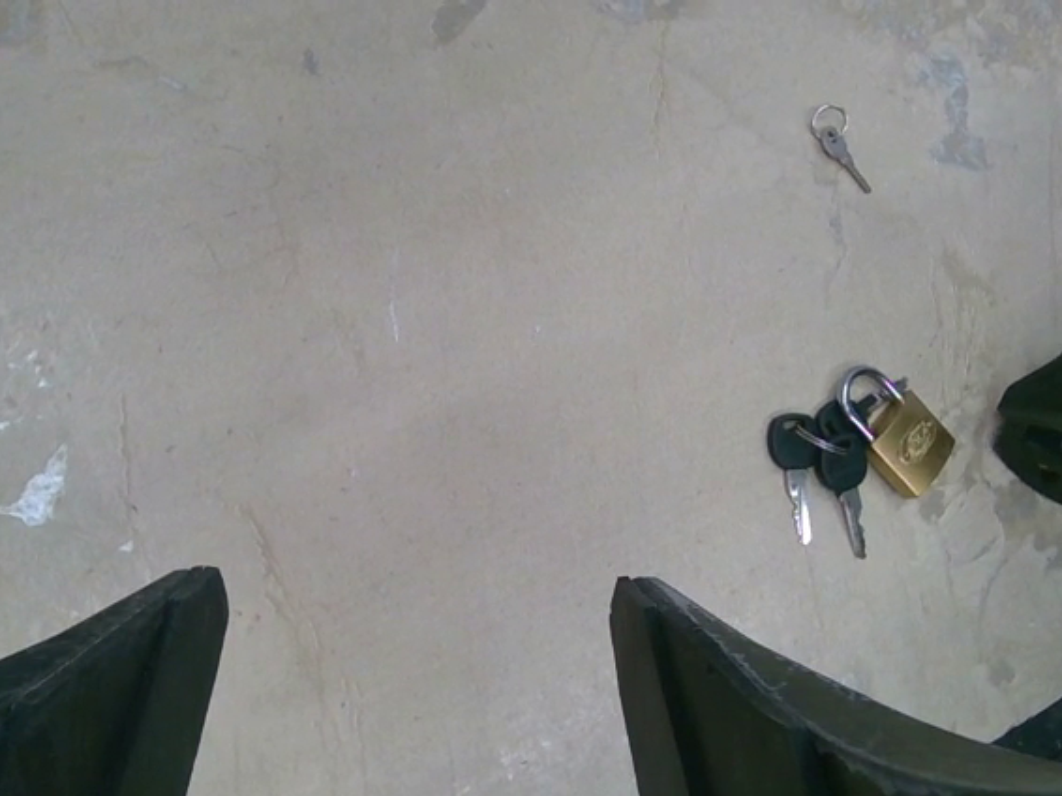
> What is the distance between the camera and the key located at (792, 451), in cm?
33.6 cm
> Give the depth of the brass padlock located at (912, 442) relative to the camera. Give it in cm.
34.2 cm
